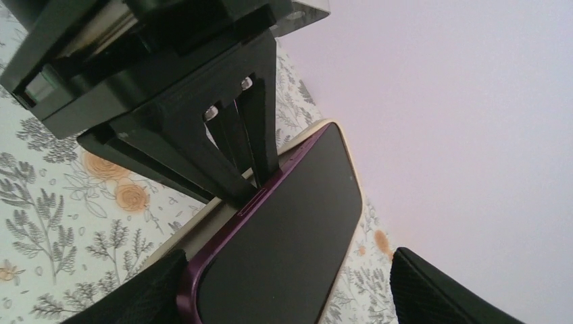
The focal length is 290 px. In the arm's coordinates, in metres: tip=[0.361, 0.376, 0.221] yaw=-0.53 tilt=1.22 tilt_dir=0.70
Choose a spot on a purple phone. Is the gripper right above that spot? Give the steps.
Purple phone: at (261, 273)
Going straight down, the gripper lands at: (266, 277)
Gap right in the image ≈ -0.002 m
Gap up in the image ≈ 0.001 m
Image right, in the arm's axes = (cos(yaw), sin(yaw)) = (cos(-0.53), sin(-0.53)) = (0.863, -0.506)
Image up, in the arm's axes = (-sin(yaw), cos(yaw)) = (0.506, 0.863)
Move = gap right × image right + gap up × image up = -0.002 × (0.863, -0.506) + 0.001 × (0.506, 0.863) = (-0.001, 0.002) m
Target = tip + move = (0.361, 0.376) + (-0.001, 0.002) = (0.360, 0.378) m
Distance to move = √((-0.001)² + 0.002²) = 0.002 m
Lined up (within 0.02 m)? 0.002 < 0.02, so yes
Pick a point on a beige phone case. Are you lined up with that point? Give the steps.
Beige phone case: at (197, 231)
Going straight down, the gripper lands at: (266, 277)
Gap right in the image ≈ -0.027 m
Gap up in the image ≈ 0.012 m
Image right, in the arm's axes = (cos(yaw), sin(yaw)) = (cos(-0.53), sin(-0.53)) = (0.863, -0.506)
Image up, in the arm's axes = (-sin(yaw), cos(yaw)) = (0.506, 0.863)
Move = gap right × image right + gap up × image up = -0.027 × (0.863, -0.506) + 0.012 × (0.506, 0.863) = (-0.017, 0.024) m
Target = tip + move = (0.361, 0.376) + (-0.017, 0.024) = (0.344, 0.400) m
Distance to move = √((-0.017)² + 0.024²) = 0.029 m
Lined up (within 0.02 m)? 0.029 ≥ 0.02, so no
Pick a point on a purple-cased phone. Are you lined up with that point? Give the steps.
Purple-cased phone: at (207, 252)
Going straight down, the gripper lands at: (266, 277)
Gap right in the image ≈ -0.027 m
Gap up in the image ≈ 0.001 m
Image right, in the arm's axes = (cos(yaw), sin(yaw)) = (cos(-0.53), sin(-0.53)) = (0.863, -0.506)
Image up, in the arm's axes = (-sin(yaw), cos(yaw)) = (0.506, 0.863)
Move = gap right × image right + gap up × image up = -0.027 × (0.863, -0.506) + 0.001 × (0.506, 0.863) = (-0.023, 0.015) m
Target = tip + move = (0.361, 0.376) + (-0.023, 0.015) = (0.338, 0.391) m
Distance to move = √((-0.023)² + 0.015²) = 0.027 m
Lined up (within 0.02 m)? 0.027 ≥ 0.02, so no
